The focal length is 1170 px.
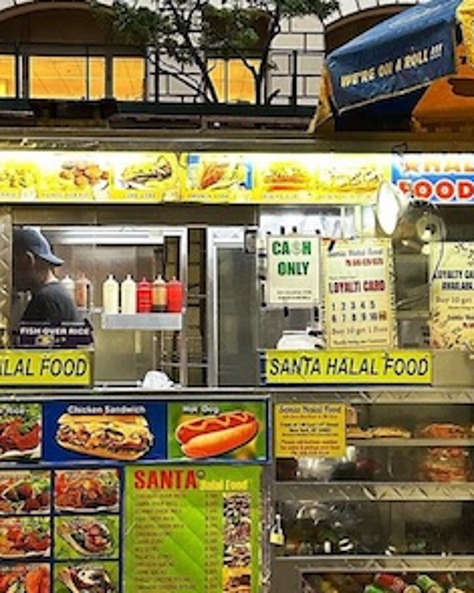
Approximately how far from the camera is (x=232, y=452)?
5.96 metres

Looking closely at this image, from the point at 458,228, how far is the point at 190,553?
2210mm

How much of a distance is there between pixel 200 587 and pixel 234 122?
1643cm

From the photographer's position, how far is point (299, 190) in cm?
613

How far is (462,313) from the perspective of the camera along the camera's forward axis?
19.7 ft

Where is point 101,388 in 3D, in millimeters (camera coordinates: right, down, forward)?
(-687, 466, 6034)

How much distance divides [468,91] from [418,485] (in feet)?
9.36

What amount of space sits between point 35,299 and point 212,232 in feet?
3.30

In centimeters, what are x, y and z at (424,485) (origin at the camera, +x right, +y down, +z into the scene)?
(96, 96, 596)

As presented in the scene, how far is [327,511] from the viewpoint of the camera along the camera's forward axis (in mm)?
6120

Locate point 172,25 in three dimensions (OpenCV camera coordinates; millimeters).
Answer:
(-1263, -5314, 22815)

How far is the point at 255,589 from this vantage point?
19.6ft

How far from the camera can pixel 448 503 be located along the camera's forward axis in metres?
6.08

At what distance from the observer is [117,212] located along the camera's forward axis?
6.28 metres

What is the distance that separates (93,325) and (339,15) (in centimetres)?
2044

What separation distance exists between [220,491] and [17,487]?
1.02 meters

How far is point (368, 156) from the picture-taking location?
20.1 ft

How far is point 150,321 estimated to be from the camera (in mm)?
6330
